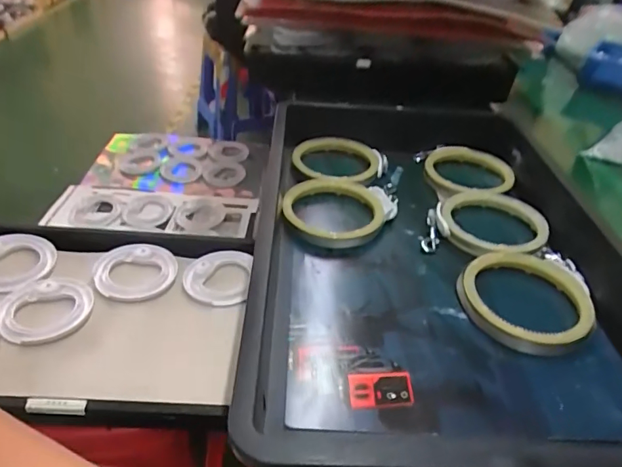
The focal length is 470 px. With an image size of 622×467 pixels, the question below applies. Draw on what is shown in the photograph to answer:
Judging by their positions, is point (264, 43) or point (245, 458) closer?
point (245, 458)

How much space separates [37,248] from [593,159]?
3.166 ft

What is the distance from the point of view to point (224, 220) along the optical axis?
1.26 metres

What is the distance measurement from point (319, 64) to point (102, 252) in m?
0.53

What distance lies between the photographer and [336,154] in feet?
2.32

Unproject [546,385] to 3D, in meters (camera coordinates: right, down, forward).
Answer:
(0.206, 0.134, 0.408)

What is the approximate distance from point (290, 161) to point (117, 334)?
37.2cm

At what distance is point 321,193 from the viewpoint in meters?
0.62

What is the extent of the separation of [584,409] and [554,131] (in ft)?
3.49

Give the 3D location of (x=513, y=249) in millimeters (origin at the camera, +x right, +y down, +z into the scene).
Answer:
(226, 18, 519)

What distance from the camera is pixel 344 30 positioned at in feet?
2.53

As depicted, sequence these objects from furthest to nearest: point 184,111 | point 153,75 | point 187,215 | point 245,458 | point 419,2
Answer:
point 153,75 → point 184,111 → point 187,215 → point 419,2 → point 245,458

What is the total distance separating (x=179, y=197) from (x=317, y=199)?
780mm

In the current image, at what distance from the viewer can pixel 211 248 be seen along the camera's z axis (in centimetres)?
86.2

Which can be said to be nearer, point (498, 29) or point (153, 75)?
point (498, 29)

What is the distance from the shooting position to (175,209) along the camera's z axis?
1.26m

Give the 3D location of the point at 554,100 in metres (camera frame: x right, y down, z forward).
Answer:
(0.687, -0.376, 1.313)

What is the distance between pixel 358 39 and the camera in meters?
0.78

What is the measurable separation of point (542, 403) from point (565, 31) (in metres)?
1.16

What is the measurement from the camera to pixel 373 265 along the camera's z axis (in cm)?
51.5

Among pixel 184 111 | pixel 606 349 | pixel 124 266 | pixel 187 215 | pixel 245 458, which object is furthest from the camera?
pixel 184 111

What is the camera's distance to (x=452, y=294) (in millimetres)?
488

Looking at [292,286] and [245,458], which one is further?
[292,286]
